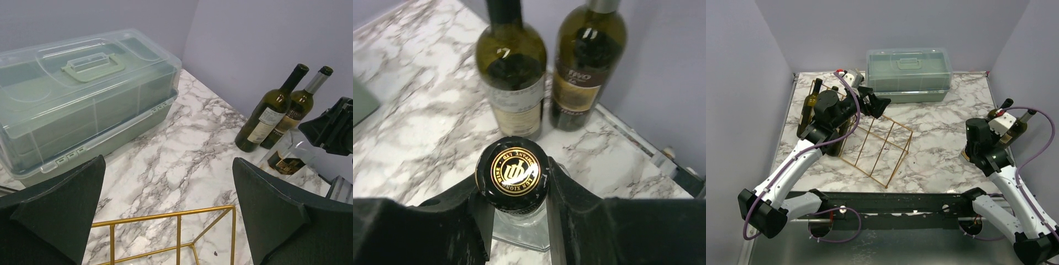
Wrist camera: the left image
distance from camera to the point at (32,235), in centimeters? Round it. 8 cm
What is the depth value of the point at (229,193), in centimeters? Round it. 57 cm
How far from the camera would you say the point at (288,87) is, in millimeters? 530 mm
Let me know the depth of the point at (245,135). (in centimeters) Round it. 65 cm
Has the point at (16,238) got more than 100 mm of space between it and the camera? No
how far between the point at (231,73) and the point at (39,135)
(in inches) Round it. 27 in
